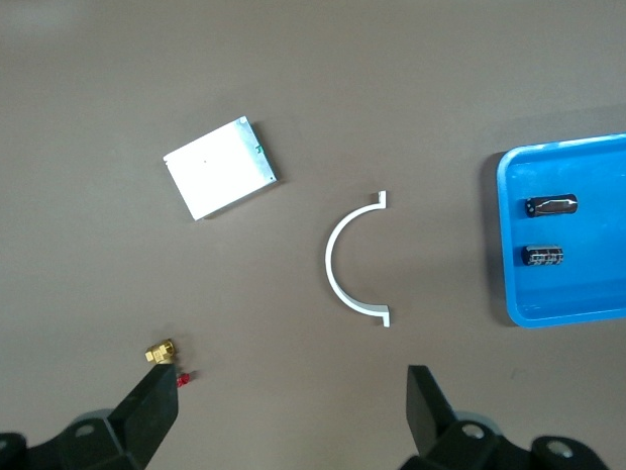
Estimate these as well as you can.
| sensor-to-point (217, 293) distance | 0.601 meters |
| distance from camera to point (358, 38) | 0.560 meters |
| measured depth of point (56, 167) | 0.587 meters |
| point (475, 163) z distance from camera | 0.573 meters |
